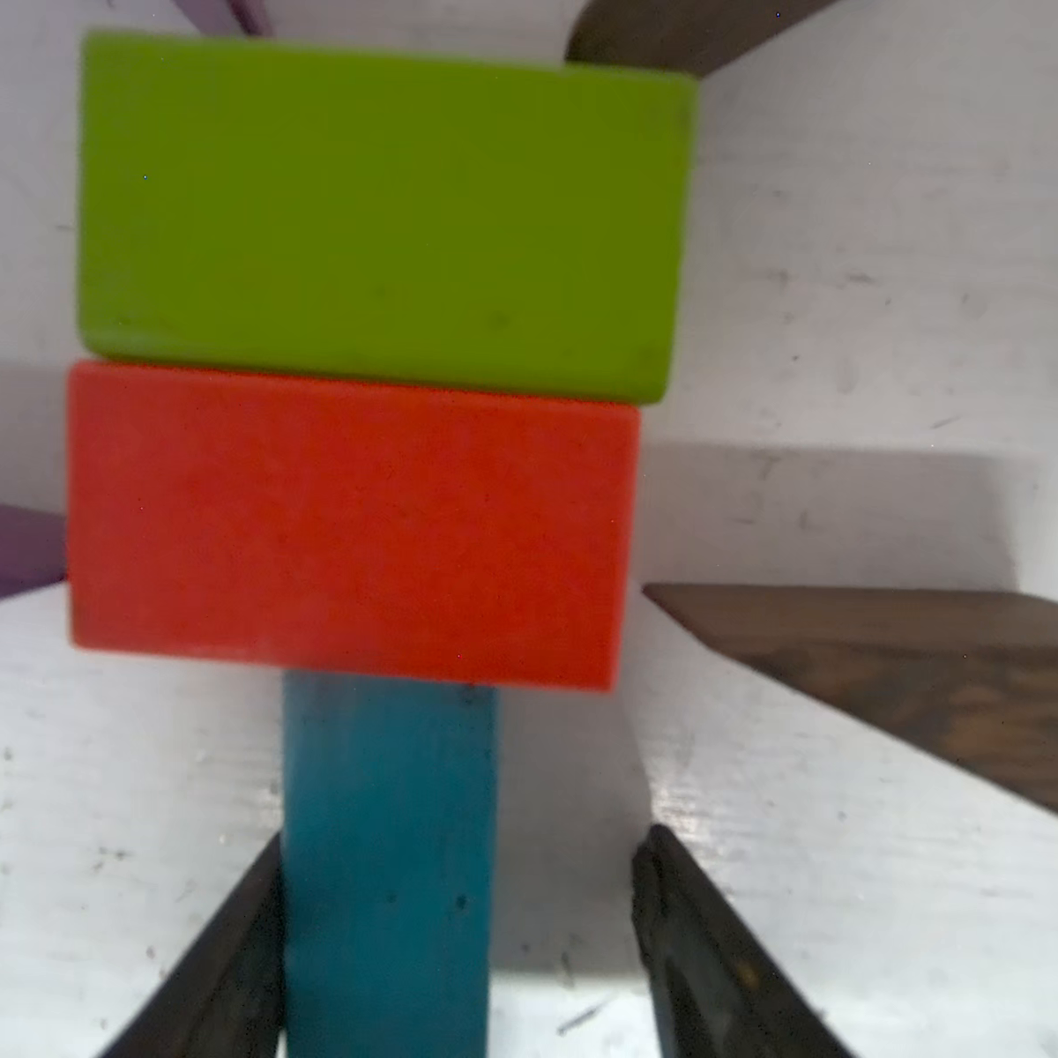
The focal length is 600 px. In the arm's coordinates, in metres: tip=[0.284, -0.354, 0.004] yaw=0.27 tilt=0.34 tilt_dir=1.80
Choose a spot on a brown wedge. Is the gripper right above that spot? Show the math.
Brown wedge: pixel (1043, 724)
Where the gripper would land: (466, 853)
Offset right in the picture ≈ 0.055 m
Offset up in the picture ≈ 0.037 m
Picture right, in the arm's axes = (cos(yaw), sin(yaw)) = (cos(0.27), sin(0.27)) = (0.964, 0.267)
Picture up, in the arm's axes = (-sin(yaw), cos(yaw)) = (-0.267, 0.964)
Move = offset right × picture right + offset up × picture up = 0.055 × (0.964, 0.267) + 0.037 × (-0.267, 0.964) = (0.043, 0.050) m
Goal = tip + move = (0.284, -0.354) + (0.043, 0.050) = (0.327, -0.304) m
Distance to move = √(0.043² + 0.050²) = 0.066 m
Lined up (within 0.02 m)? 0.066 ≥ 0.02, so no
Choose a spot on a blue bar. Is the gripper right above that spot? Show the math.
Blue bar: pixel (388, 871)
Where the gripper would land: (466, 853)
Offset right in the picture ≈ -0.010 m
Offset up in the picture ≈ 0.010 m, after correcting for the viewing angle (in raw pixels, the point is below the landing spot)
Picture right, in the arm's axes = (cos(yaw), sin(yaw)) = (cos(0.27), sin(0.27)) = (0.964, 0.267)
Picture up, in the arm's axes = (-sin(yaw), cos(yaw)) = (-0.267, 0.964)
Move = offset right × picture right + offset up × picture up = -0.010 × (0.964, 0.267) + 0.010 × (-0.267, 0.964) = (-0.012, 0.007) m
Goal = tip + move = (0.284, -0.354) + (-0.012, 0.007) = (0.272, -0.347) m
Distance to move = √((-0.012)² + 0.007²) = 0.014 m
Lined up (within 0.02 m)? 0.014 < 0.02, so yes
